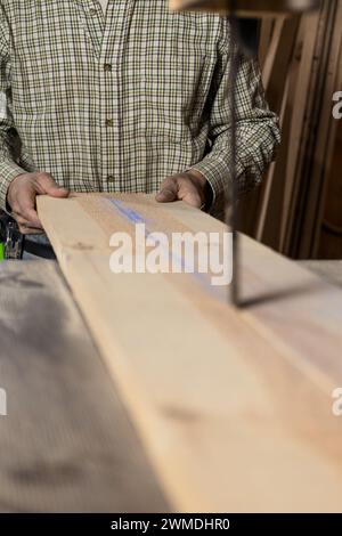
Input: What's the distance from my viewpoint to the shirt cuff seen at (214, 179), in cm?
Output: The shirt cuff seen at (214, 179) sits about 195.9 centimeters away.
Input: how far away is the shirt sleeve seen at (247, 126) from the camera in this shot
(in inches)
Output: Depth: 82.0 inches.
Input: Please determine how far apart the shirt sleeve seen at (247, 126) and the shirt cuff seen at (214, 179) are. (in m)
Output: ~0.186 meters
